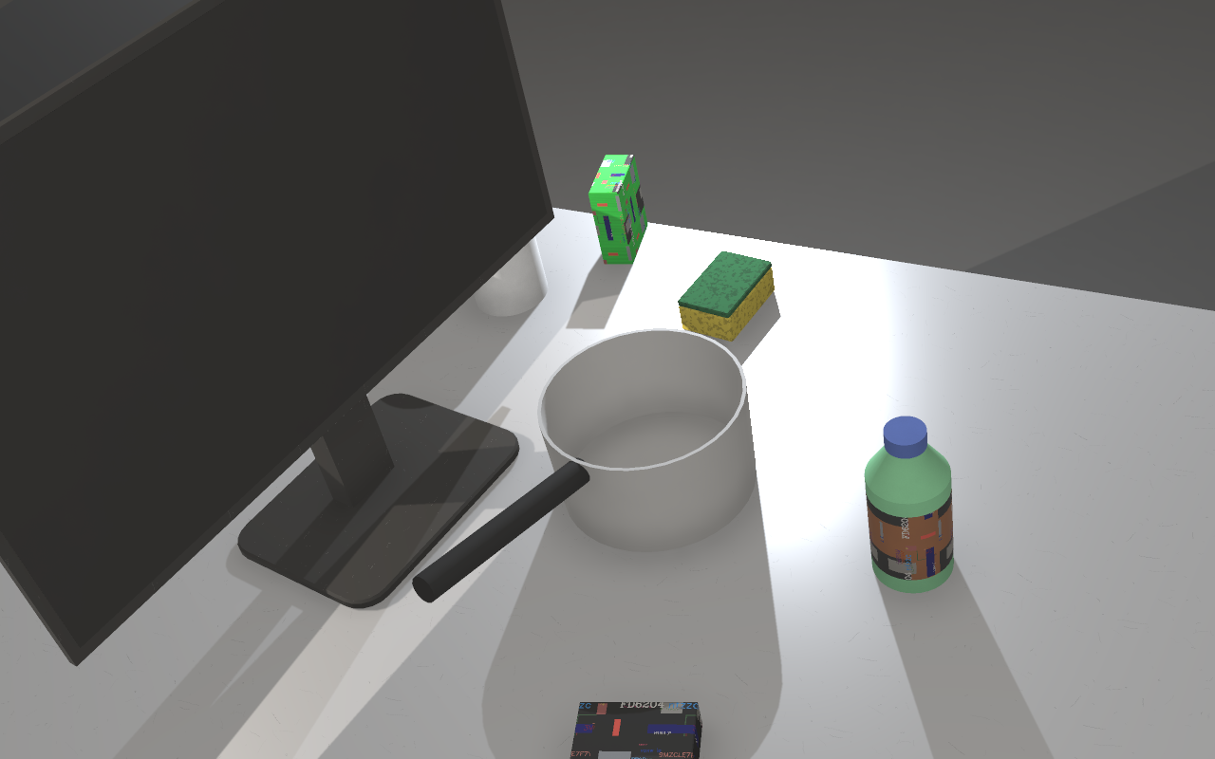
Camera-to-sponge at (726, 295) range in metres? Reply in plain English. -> 1.288 m or so.
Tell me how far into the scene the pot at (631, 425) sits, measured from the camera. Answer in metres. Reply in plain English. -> Close to 1.222 m.
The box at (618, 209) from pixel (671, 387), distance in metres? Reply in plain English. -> Somewhere around 0.243 m.
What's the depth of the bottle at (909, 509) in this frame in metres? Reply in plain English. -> I'd estimate 0.974 m.
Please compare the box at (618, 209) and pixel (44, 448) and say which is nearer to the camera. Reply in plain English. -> Pixel (44, 448).
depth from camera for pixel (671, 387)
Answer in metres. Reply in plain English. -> 1.208 m from the camera.
